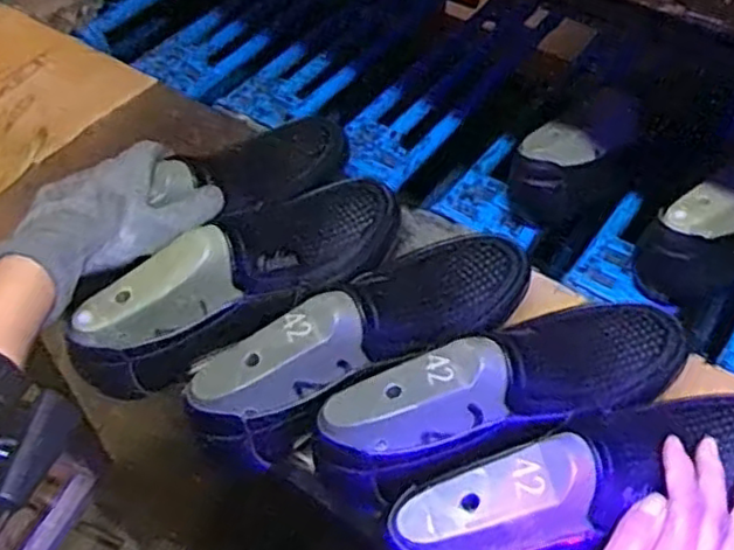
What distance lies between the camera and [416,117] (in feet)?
2.689

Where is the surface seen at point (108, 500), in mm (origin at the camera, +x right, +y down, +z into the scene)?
(-378, 330, 1174)

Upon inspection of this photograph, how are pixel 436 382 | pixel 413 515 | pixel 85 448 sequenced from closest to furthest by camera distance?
pixel 413 515 → pixel 436 382 → pixel 85 448

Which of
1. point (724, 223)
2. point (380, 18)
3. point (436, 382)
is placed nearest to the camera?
point (436, 382)

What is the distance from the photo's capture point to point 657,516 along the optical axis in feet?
1.435

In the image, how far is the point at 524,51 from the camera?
882 millimetres

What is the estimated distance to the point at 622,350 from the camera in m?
0.530

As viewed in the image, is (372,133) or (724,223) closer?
(724,223)

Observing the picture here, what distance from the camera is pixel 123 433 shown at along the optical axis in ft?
3.898

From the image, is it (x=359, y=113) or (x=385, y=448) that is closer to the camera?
(x=385, y=448)

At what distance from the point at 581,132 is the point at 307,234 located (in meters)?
0.256

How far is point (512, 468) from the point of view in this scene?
44.5cm

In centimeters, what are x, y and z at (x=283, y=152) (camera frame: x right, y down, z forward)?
(-7.0, -10.4, 65.8)

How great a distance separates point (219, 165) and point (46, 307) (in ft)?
0.601

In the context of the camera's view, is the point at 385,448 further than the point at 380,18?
No

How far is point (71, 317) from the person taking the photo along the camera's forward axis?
0.529 m

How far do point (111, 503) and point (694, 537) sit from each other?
0.946 metres

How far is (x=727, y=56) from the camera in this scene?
859 millimetres

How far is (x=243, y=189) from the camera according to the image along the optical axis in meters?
0.617

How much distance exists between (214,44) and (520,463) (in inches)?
26.45

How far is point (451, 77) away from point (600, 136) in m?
0.242

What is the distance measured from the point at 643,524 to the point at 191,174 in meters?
0.394

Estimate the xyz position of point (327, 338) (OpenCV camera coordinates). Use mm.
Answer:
(-25, 40, 503)
